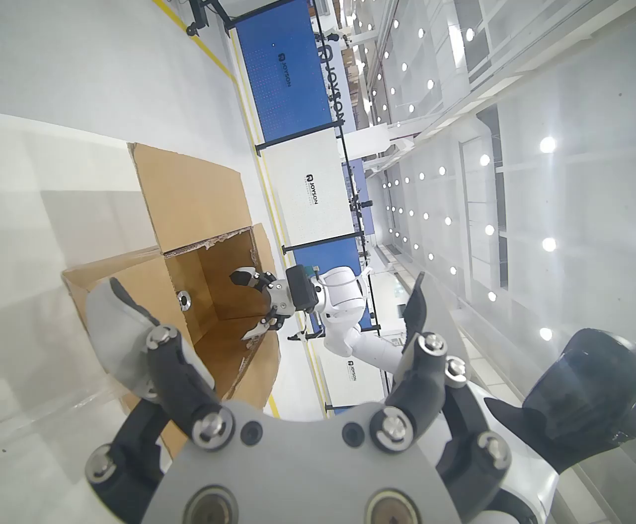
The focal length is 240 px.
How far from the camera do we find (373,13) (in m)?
5.627

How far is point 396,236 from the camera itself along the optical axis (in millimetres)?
7734

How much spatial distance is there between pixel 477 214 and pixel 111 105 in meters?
6.217

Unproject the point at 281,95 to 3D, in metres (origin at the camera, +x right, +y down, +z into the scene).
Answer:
(-0.272, -2.103, 2.860)

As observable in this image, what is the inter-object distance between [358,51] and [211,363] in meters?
8.895

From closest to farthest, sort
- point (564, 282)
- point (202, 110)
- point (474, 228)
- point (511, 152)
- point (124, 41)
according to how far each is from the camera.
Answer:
point (124, 41)
point (202, 110)
point (564, 282)
point (511, 152)
point (474, 228)

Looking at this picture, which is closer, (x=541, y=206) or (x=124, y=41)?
(x=124, y=41)

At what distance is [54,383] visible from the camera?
0.258 metres

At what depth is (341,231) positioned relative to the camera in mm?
3180

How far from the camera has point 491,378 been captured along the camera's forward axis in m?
4.832

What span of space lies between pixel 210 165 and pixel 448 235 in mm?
7037

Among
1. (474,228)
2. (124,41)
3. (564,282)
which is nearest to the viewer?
(124,41)

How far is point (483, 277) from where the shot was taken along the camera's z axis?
524.4cm

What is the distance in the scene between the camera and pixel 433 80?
514.8 centimetres

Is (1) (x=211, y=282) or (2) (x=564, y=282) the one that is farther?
(2) (x=564, y=282)

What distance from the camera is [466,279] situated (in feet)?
18.754

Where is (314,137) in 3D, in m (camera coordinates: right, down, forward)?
(0.126, -1.599, 2.914)

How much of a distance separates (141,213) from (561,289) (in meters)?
5.572

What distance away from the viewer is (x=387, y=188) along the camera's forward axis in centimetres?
742.0

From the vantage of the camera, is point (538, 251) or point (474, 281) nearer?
point (538, 251)

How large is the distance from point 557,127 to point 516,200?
1.287 metres

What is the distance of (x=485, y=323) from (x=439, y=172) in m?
3.867

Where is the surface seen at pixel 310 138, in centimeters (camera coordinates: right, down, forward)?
(7.7, -158.6, 292.5)
